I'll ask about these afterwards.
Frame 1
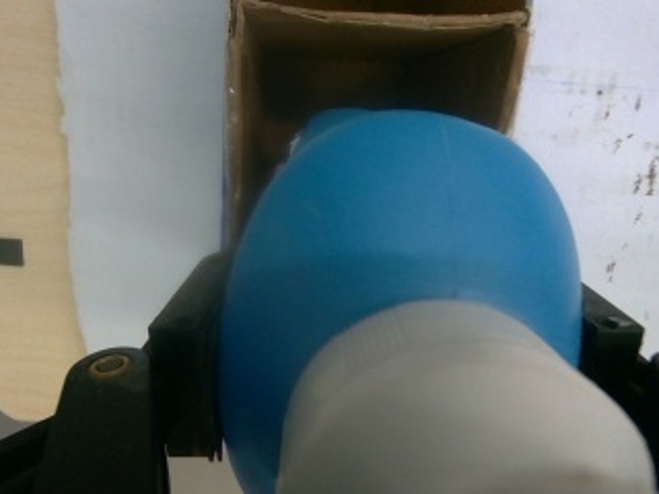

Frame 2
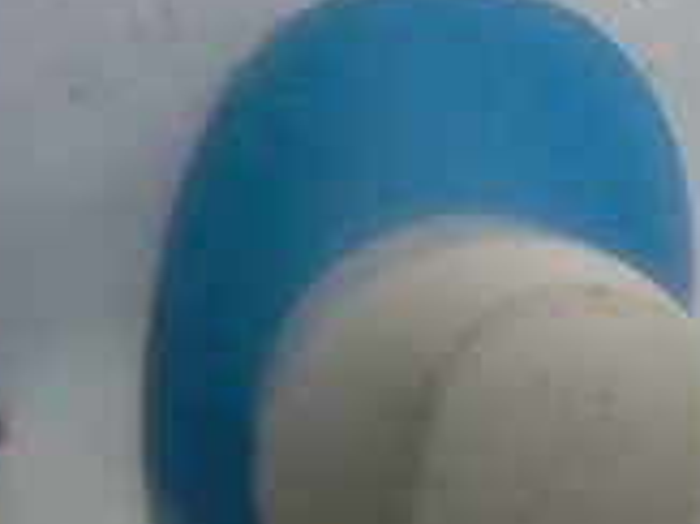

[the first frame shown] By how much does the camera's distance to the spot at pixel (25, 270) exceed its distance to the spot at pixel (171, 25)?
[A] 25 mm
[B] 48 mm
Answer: B
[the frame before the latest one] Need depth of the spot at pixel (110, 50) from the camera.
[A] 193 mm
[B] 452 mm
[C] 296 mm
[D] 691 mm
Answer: C
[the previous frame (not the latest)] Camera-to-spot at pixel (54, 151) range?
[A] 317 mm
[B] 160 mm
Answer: A
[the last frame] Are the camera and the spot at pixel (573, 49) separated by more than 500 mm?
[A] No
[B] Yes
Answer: A
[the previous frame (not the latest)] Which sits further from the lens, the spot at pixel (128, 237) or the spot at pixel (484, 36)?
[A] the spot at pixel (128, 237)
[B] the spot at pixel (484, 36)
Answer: A
